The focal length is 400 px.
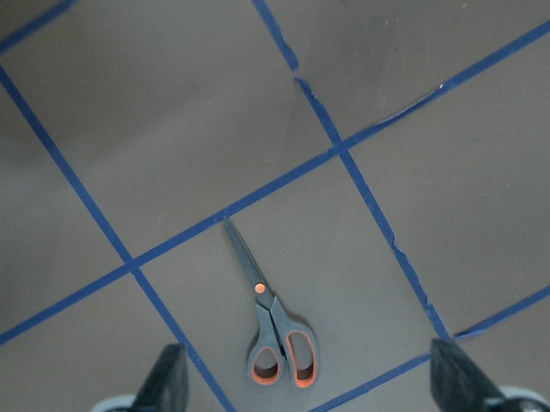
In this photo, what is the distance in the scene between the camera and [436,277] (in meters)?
0.40

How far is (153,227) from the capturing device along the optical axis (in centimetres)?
39.4

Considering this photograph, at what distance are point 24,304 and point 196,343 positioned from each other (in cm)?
18.1

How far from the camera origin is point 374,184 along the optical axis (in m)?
0.39

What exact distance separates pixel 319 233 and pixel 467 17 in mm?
239

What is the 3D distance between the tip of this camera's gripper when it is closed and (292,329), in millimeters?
256

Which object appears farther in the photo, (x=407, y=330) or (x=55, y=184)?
(x=407, y=330)

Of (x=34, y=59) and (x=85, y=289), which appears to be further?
(x=85, y=289)

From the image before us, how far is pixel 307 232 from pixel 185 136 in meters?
0.15

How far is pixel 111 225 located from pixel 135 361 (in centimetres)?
14.9

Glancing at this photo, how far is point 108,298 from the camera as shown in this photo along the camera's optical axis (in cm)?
40.8

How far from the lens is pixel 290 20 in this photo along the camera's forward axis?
358 millimetres

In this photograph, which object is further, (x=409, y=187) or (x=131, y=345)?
(x=131, y=345)

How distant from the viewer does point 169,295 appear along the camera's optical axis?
1.337 ft

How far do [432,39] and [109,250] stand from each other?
1.202 ft

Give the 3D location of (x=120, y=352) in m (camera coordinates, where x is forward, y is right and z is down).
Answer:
(0.419, -0.163, 0.152)

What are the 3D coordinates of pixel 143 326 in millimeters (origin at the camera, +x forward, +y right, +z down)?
(414, -137, 124)

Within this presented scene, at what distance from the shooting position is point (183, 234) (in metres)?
0.40

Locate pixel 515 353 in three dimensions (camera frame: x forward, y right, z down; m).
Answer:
(0.418, 0.252, 0.154)

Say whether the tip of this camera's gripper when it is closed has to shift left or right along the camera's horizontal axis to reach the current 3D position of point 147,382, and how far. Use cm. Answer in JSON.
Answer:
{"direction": "left", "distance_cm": 5.1}

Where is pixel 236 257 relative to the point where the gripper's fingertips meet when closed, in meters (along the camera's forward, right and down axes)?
(0.240, -0.052, -0.008)

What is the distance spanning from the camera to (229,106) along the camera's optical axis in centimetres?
37.3

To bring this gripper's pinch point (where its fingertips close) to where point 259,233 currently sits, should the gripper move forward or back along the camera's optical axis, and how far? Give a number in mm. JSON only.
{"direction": "forward", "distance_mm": 235}

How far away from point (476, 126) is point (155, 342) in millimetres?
384

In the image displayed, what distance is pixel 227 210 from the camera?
0.39m
